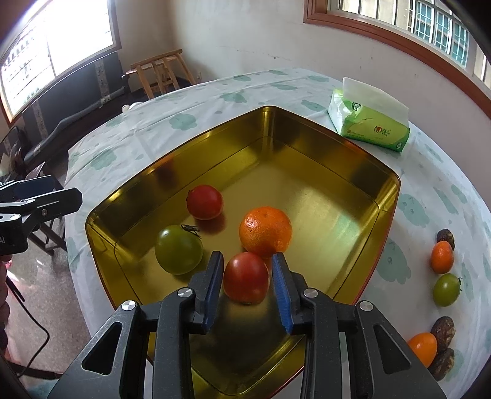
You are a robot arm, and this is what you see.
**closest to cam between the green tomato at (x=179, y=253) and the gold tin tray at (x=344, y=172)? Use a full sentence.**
Between the green tomato at (x=179, y=253) and the gold tin tray at (x=344, y=172), the lens is nearest to the green tomato.

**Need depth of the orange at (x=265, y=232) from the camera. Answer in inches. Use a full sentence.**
The orange at (x=265, y=232) has a depth from the camera of 5.0 in.

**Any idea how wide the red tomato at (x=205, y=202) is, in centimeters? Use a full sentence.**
The real width of the red tomato at (x=205, y=202) is roughly 3.2 cm.

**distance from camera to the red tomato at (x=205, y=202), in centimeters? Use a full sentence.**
The camera sees the red tomato at (x=205, y=202) at a depth of 15.2 cm.

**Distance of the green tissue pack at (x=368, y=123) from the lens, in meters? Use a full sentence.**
The green tissue pack at (x=368, y=123) appears at a camera distance of 0.219 m.

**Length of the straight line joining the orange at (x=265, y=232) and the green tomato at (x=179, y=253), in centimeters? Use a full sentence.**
The segment joining the orange at (x=265, y=232) and the green tomato at (x=179, y=253) has a length of 6.2 cm.

